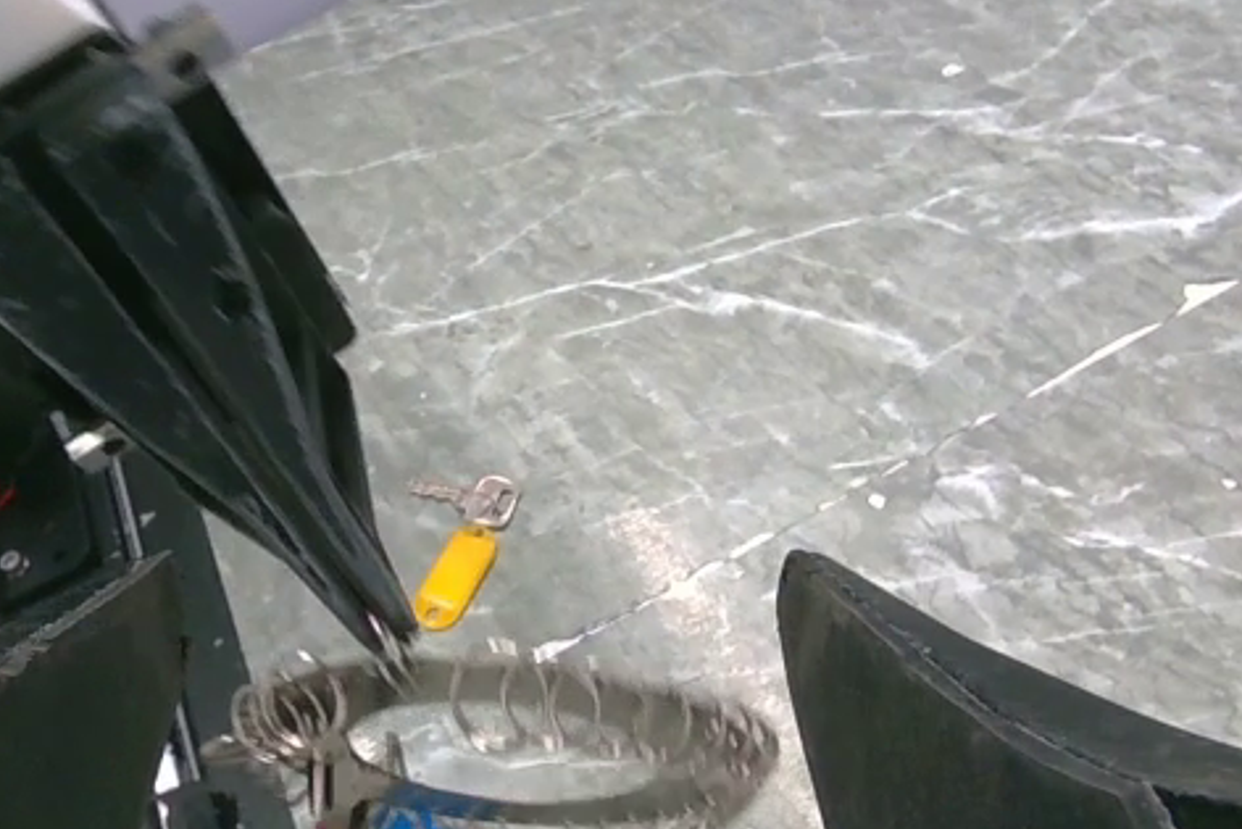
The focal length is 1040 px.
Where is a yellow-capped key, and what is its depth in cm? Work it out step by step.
Position in the image: (469, 556)
Opposite edges: (426, 626), (485, 529)
Apparent size = √((485 - 426)² + (626 - 529)²) = 114 px
Physical size ≈ 4.7 cm
Depth = focal length × physical size / apparent size = 1040 × 4.7 / 114 = 42.9 cm
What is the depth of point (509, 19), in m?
0.646
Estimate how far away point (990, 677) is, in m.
0.096
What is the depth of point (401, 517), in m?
0.454
